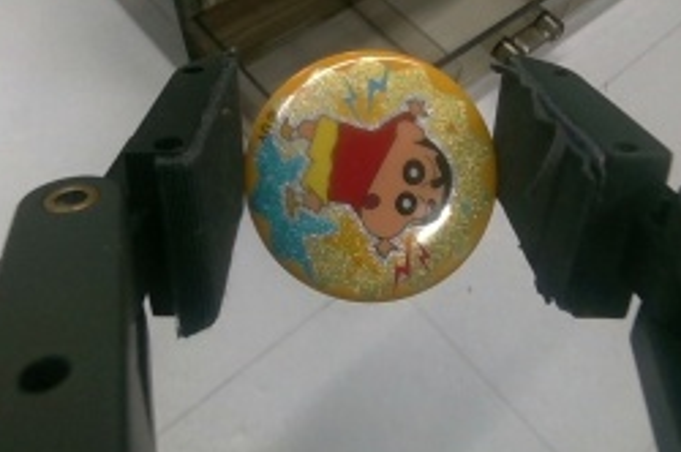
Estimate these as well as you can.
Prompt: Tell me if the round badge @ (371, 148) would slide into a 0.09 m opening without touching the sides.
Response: Yes.

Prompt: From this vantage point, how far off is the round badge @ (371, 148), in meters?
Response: ~0.097 m.

